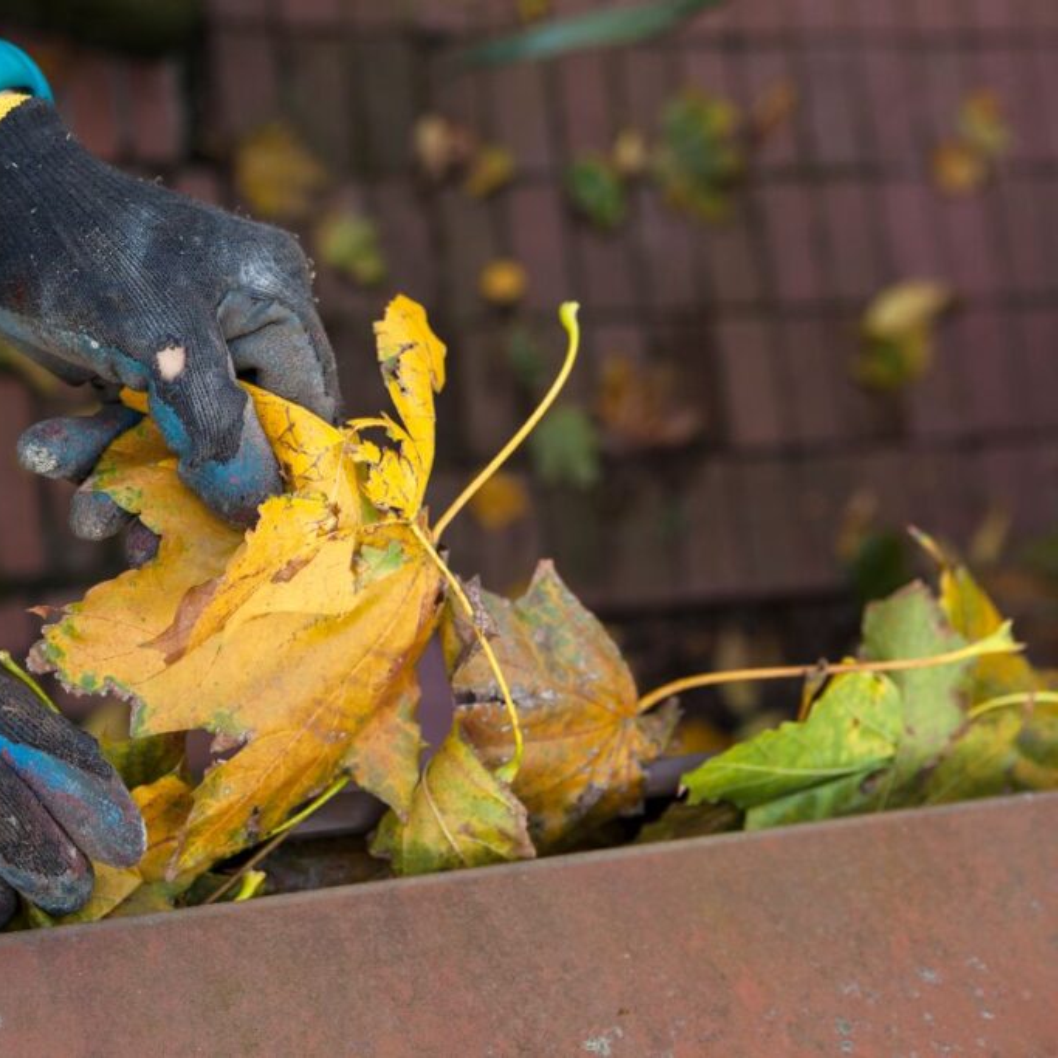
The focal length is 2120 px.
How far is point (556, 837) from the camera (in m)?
0.660
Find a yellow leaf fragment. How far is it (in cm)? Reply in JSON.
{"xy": [278, 608], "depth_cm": 60.9}
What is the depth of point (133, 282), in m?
0.674
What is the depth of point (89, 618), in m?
0.602
